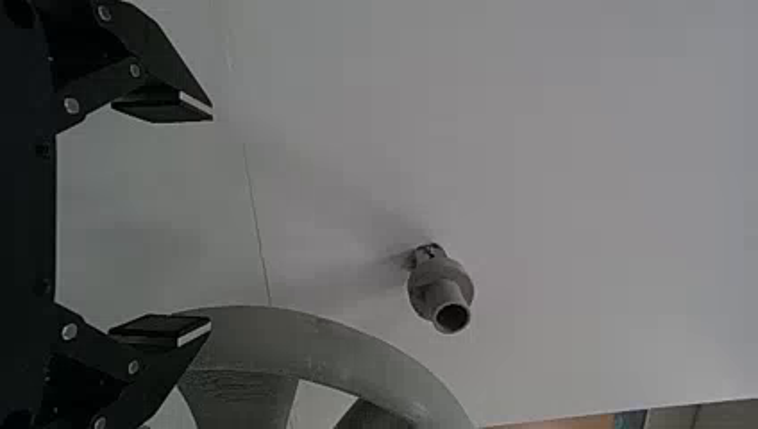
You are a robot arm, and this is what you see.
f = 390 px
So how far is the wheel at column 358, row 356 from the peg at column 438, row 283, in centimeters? 19.7
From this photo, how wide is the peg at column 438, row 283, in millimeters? 67
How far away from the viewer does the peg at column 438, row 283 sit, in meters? 0.377
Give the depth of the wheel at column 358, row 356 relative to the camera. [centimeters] 19.3
